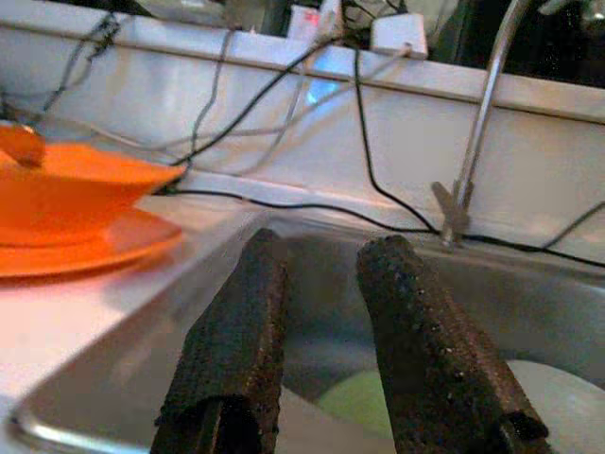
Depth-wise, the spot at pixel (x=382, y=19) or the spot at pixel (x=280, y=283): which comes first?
the spot at pixel (x=280, y=283)
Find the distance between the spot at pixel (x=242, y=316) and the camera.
6.7 cm
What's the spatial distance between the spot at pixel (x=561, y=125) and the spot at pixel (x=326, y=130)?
33.8 cm
